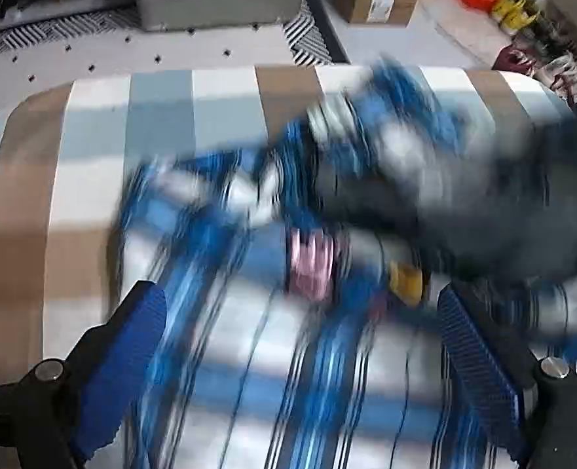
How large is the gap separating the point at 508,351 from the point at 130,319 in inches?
3.57

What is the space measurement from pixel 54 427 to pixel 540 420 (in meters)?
0.093

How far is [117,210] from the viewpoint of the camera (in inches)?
9.81

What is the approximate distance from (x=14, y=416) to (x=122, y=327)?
0.119 ft

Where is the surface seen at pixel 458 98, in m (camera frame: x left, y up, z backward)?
(-0.154, 0.120, -0.328)

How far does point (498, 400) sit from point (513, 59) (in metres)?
1.102

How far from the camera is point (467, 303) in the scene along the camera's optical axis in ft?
0.328

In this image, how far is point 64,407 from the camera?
0.068 meters

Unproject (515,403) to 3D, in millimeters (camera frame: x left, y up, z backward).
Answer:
(-46, -36, -69)

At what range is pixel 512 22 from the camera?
115.5 cm

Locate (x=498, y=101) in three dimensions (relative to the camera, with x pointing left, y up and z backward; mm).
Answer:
(-201, 123, -335)

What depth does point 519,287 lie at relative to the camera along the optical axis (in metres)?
0.224

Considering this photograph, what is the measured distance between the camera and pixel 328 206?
0.267 meters

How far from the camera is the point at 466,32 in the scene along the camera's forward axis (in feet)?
3.750

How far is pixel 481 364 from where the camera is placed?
85 mm

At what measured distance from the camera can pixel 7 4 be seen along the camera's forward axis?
1.023 m
